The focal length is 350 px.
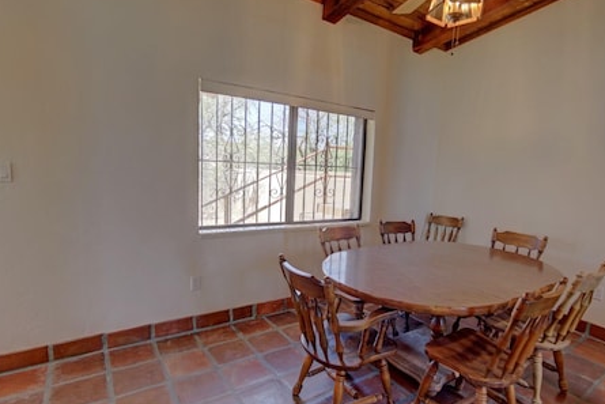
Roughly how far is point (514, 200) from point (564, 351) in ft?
4.30

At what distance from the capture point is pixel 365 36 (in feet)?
11.0

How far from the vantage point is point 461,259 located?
222cm

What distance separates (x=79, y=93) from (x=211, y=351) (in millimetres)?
1876

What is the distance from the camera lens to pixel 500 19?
10.1 ft

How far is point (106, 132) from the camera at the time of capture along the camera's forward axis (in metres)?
2.37

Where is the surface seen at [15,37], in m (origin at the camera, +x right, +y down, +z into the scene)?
(-1.60, -0.92, 2.15)

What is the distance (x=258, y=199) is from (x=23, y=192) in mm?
1543

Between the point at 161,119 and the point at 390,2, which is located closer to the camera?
the point at 161,119

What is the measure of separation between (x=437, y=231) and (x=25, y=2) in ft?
11.4

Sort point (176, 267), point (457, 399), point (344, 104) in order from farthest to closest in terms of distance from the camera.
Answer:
point (344, 104)
point (176, 267)
point (457, 399)

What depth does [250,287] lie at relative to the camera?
2979 mm

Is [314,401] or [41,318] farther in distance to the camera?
[41,318]

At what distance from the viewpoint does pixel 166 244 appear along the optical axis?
2628 millimetres

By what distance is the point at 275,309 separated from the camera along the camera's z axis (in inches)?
122

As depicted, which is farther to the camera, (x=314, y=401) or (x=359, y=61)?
(x=359, y=61)

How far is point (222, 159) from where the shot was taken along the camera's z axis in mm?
2906

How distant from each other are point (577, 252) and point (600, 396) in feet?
3.83

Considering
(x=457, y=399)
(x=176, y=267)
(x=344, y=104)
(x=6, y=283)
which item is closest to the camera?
(x=457, y=399)

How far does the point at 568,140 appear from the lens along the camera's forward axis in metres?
2.67

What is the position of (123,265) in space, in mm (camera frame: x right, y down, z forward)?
(-1226, 452, 2499)

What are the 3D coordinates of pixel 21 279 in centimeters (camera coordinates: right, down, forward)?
(-170, 48, 225)

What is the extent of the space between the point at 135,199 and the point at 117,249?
0.36 meters
